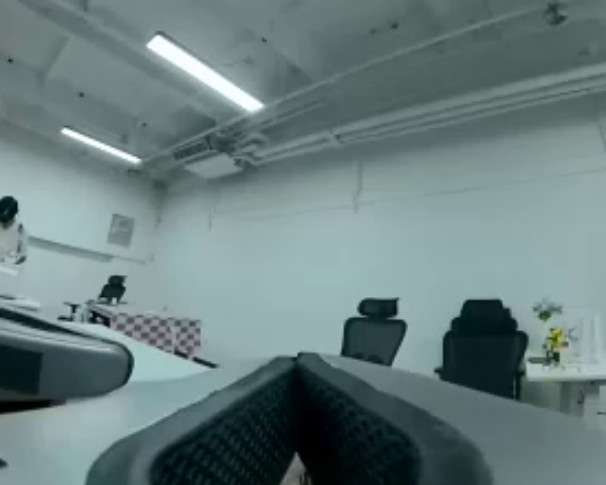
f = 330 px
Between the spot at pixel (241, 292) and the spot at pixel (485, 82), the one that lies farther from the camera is the spot at pixel (241, 292).
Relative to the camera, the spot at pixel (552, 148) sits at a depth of 2.41 m.
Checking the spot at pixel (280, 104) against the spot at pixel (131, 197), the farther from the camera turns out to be the spot at pixel (131, 197).
